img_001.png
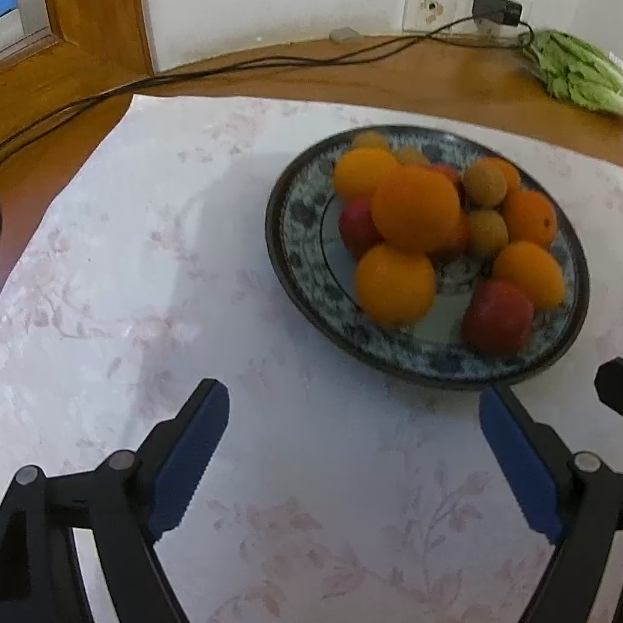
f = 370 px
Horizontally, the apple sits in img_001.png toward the right.
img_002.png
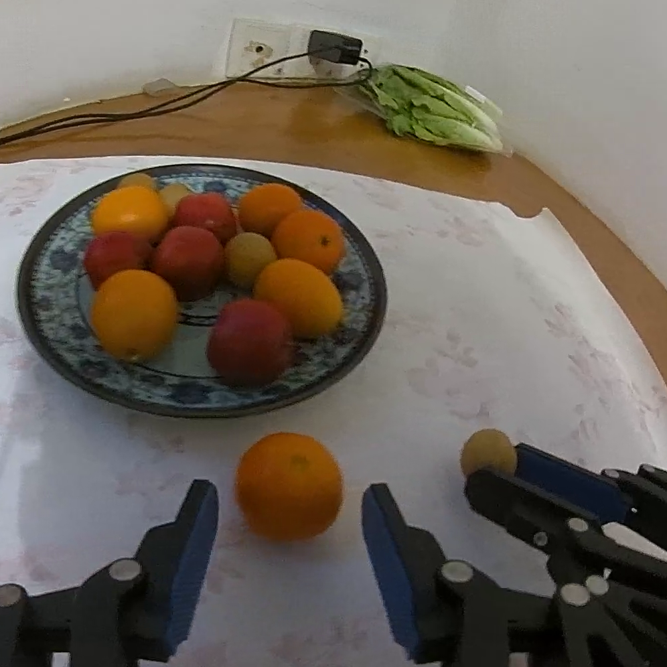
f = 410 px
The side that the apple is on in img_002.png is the left.
